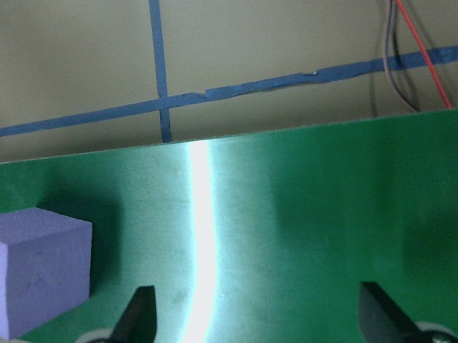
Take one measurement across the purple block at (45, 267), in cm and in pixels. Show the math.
Real size ≈ 7.7 cm
Endpoints: (45, 210), (45, 321)
Apparent size = 321 - 210 = 111 px
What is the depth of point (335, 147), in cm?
16.9
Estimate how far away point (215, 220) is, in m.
0.199
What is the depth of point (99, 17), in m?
0.309
